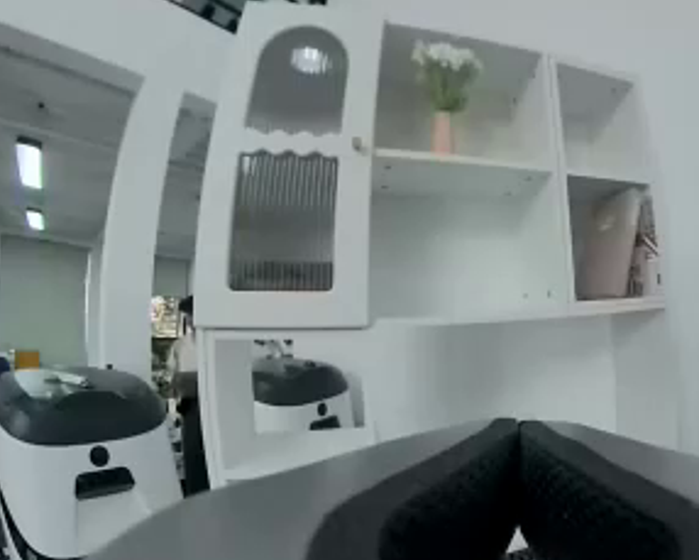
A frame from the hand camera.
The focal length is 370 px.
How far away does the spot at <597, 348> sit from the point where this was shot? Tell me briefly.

Depth: 36.0 inches.

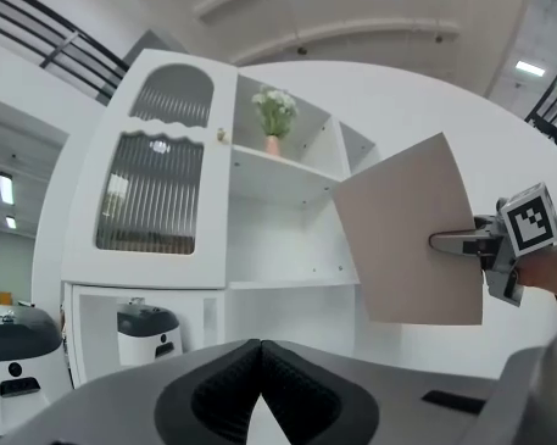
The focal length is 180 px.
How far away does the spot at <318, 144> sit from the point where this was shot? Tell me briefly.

Depth: 29.9 inches.

